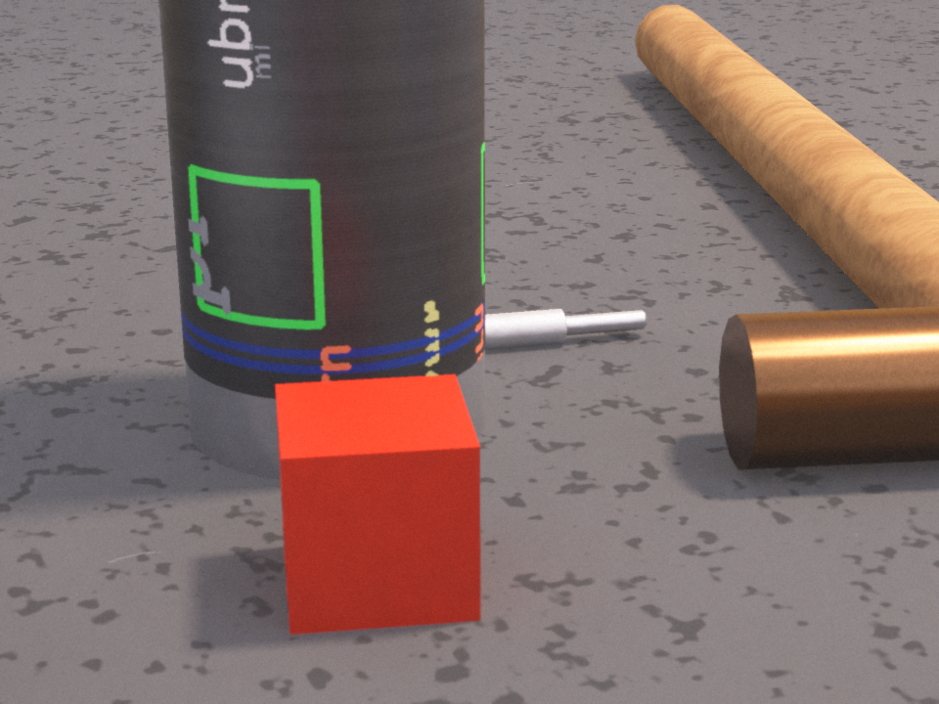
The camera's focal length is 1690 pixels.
Tell me the distance from the viewpoint to the spot at pixel x=368, y=87. Roughly is fine. Use a full sentence.
Answer:
The scene depth at the spot at pixel x=368, y=87 is 10 inches.
When you look at this photo, can you tell me which of the two, the spot at pixel x=232, y=291 or the block near x=379, y=504, is positioned farther away from the camera that took it? Use a full sentence.
Answer:
Seen from the camera, of the spot at pixel x=232, y=291 and the block near x=379, y=504 the further one is the spot at pixel x=232, y=291.
Compute the depth of the spot at pixel x=792, y=207 in camera coordinates. Roughly is fine. Use a full sentence.
Answer:
Seen from the camera, the spot at pixel x=792, y=207 lies at a depth of 16 inches.
Camera-to-spot at pixel x=546, y=39 range? Roughly is fine. Use a full sentence.
Answer:
By my estimate, the spot at pixel x=546, y=39 is 26 inches from the camera.
The spot at pixel x=61, y=687 vs the spot at pixel x=118, y=496: is the first one farther from the camera? Yes or no?
Answer:
No
Give me the range from the camera to the spot at pixel x=627, y=347. Roughly is fine. Use a full sentence.
Answer:
Looking through the camera, the spot at pixel x=627, y=347 is about 14 inches away.
Distance, the block near x=379, y=504 to the spot at pixel x=546, y=39? Roughly is fine. Use a full sentence.
Answer:
The real-world distance between the block near x=379, y=504 and the spot at pixel x=546, y=39 is approximately 18 inches.
